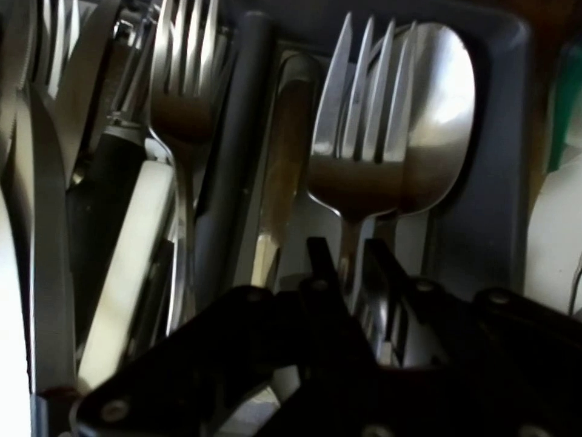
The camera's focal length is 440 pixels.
**From this vantage point, how far off is the white handle @ x=128, y=274?
a. 178 millimeters
b. 287 millimeters
c. 464 millimeters
d. 749 millimeters**
a. 178 millimeters

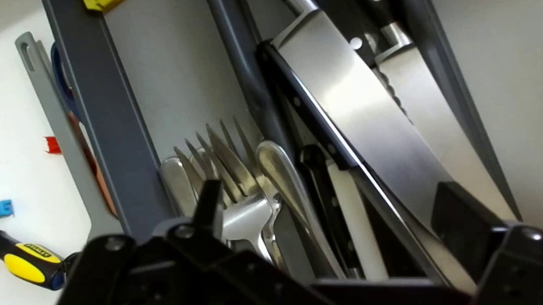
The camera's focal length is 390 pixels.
**From this vantage point, how far off is the spot at pixel x=18, y=135?
a. 692 millimeters
b. 353 millimeters**
b. 353 millimeters

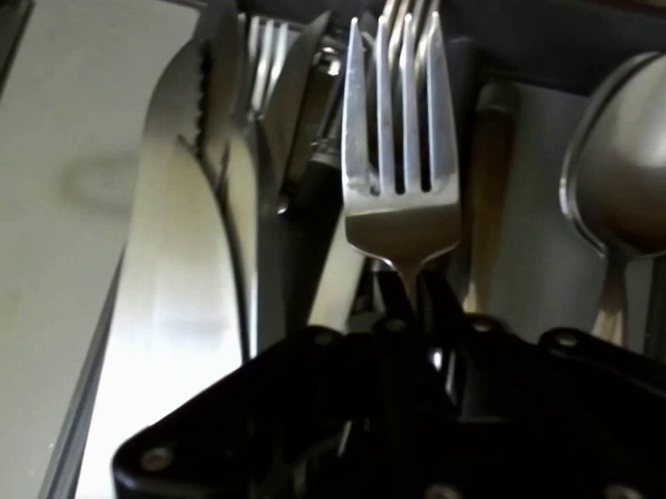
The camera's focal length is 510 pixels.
**From this vantage point, how far off is the wide knife blade @ x=171, y=277?
a. 187 millimeters
b. 277 millimeters**
a. 187 millimeters

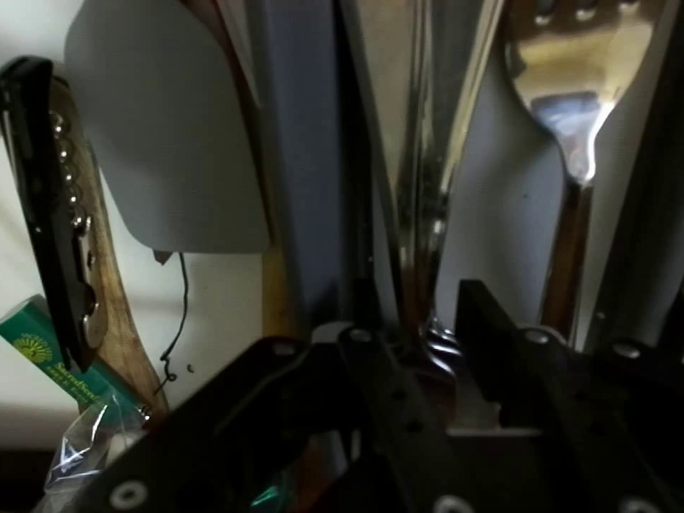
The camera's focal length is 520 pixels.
**From this vantage point, how far off is the spot at pixel x=620, y=340?
a. 81 millimeters
b. 126 millimeters**
b. 126 millimeters

